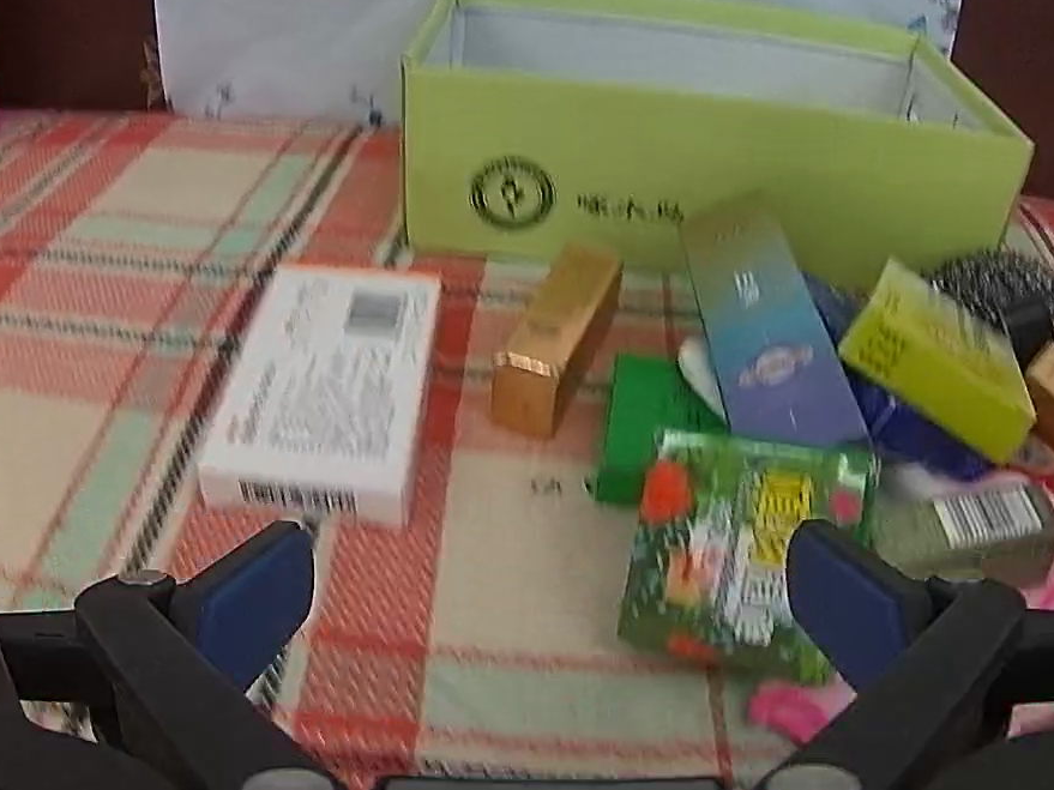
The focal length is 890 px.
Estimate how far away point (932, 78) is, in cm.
45.6
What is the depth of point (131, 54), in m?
0.499
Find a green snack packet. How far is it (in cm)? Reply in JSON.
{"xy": [740, 548], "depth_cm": 22.1}
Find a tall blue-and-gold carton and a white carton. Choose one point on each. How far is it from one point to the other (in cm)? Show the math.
Tall blue-and-gold carton: at (760, 338), depth ≈ 28.5 cm
White carton: at (325, 398), depth ≈ 28.7 cm
Difference across the image ≈ 14.4 cm
Depth difference = 28.7 − 28.5 = 0.2 cm
Straight-line distance = √(difference across the image² + depth difference²) = √(14.4² + 0.2²) = 14.4 cm
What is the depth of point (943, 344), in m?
0.270
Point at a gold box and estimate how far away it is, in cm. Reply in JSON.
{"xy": [556, 338], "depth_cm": 30.7}
